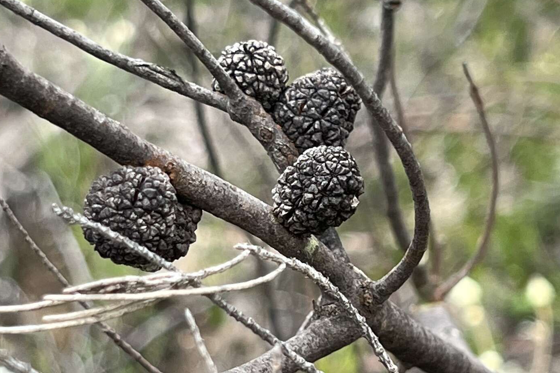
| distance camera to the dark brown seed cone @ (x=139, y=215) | 196 millimetres |
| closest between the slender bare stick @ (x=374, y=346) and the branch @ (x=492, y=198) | The slender bare stick |
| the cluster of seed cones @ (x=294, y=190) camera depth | 203 millimetres |
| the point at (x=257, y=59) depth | 214 millimetres |
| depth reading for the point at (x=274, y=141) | 215 millimetres |
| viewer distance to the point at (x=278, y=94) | 219 millimetres |
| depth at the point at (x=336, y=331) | 210 millimetres |
